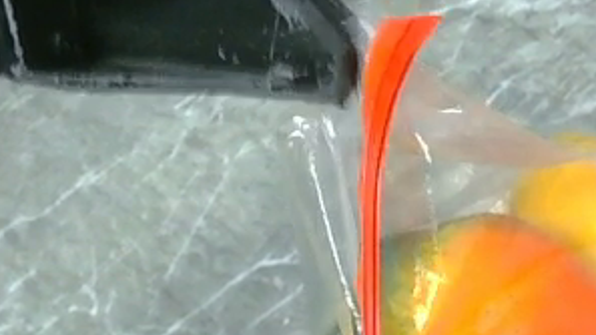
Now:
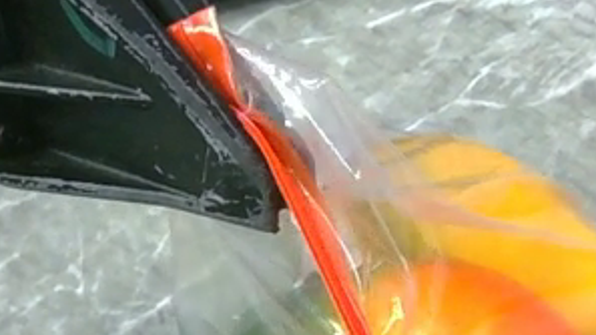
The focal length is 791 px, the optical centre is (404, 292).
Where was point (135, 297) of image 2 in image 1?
[147, 321]
